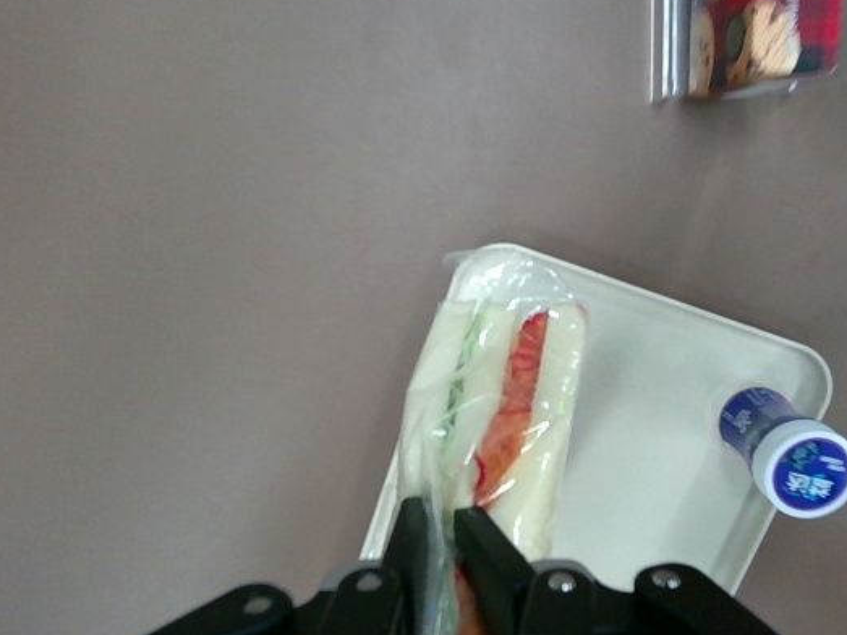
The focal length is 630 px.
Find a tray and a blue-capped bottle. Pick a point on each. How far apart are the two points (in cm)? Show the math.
Tray: pixel (658, 491), depth ≈ 44.6 cm
Blue-capped bottle: pixel (805, 467), depth ≈ 35.3 cm
Gap in the image plane ≈ 7.2 cm
Depth gap = 44.6 - 35.3 = 9.3 cm
Total distance = √(gap in the image plane² + depth gap²) = √(7.2² + 9.3²) = 11.8 cm
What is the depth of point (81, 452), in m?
0.445
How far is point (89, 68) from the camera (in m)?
0.388
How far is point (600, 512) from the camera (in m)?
0.449
